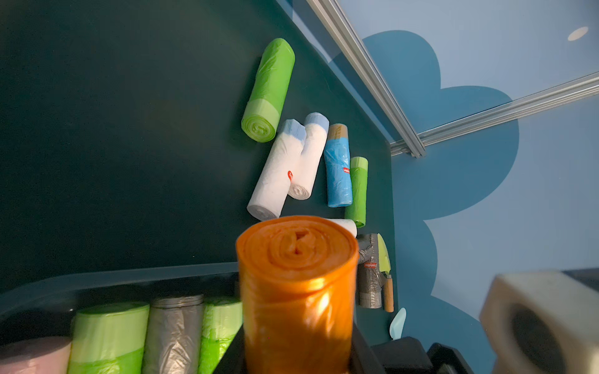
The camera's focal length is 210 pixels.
> Would the lens need a longer focus distance for the blue roll at pixel (338, 142) than for the orange roll at pixel (302, 307)?
Yes
> Which wording, farther from or closer to, turns 'the orange roll at pixel (302, 307) is ___ the lens than the blue roll at pixel (338, 142)' into an incorrect statement?
Farther from
